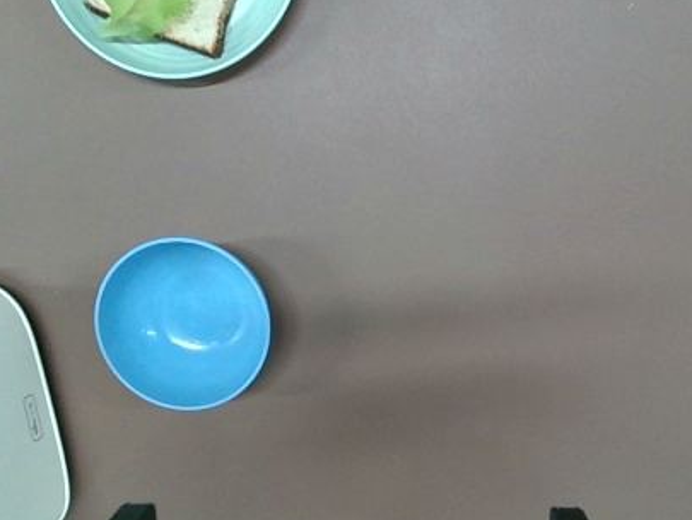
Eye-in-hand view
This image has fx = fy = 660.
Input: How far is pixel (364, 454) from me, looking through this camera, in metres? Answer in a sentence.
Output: In camera coordinates, pixel (364, 454) has a depth of 0.569 metres.
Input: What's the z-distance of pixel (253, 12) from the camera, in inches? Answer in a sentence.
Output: The estimated depth of pixel (253, 12) from the camera is 19.7 inches.
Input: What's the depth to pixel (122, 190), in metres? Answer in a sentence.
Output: Pixel (122, 190) sits 0.551 metres from the camera.
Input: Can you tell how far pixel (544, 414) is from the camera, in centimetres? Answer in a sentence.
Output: The estimated depth of pixel (544, 414) from the camera is 54.5 centimetres.
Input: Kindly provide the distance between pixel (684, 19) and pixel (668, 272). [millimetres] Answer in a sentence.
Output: As the crow flies, pixel (684, 19) to pixel (668, 272) is 194 millimetres.
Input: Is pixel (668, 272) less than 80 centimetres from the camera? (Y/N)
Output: Y
